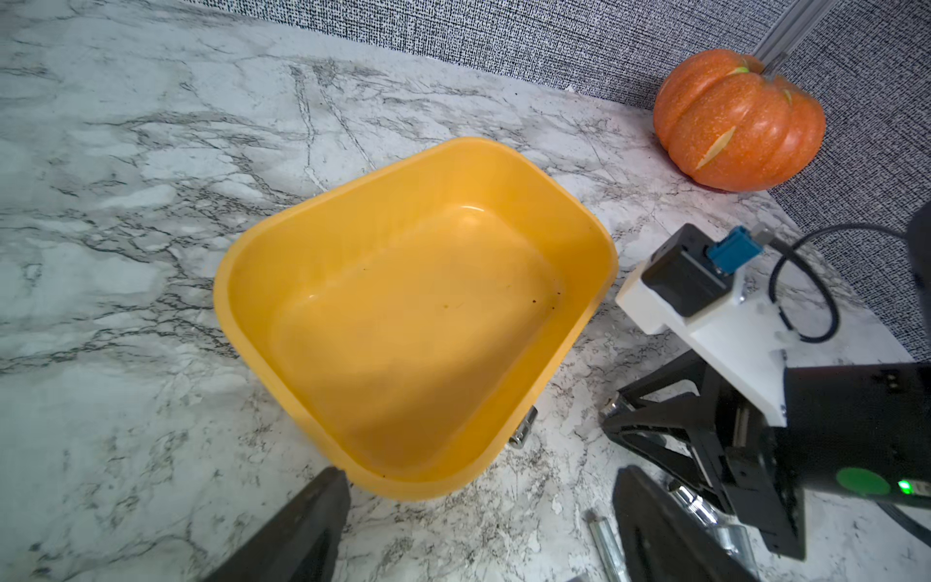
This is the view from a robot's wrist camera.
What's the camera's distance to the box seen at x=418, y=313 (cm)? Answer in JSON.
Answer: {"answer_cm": 23.2}
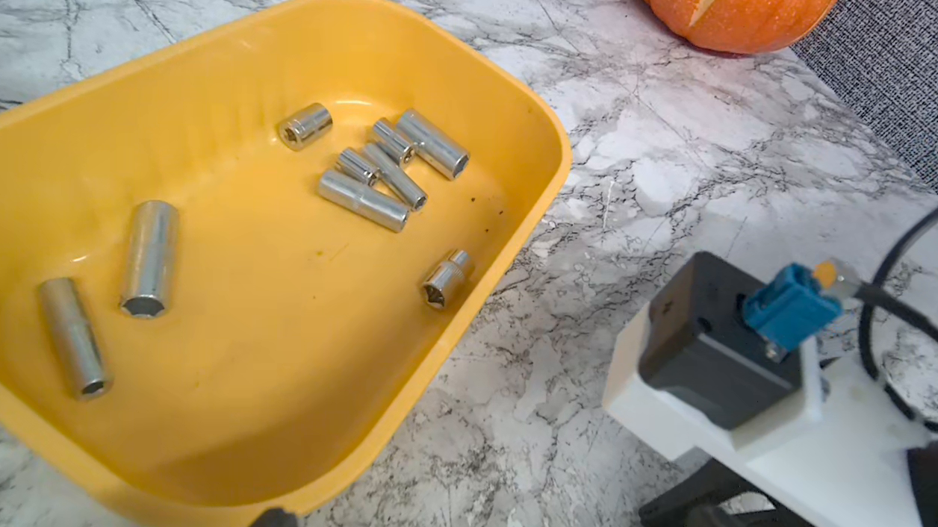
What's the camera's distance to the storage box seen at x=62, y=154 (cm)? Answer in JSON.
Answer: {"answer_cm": 17.8}
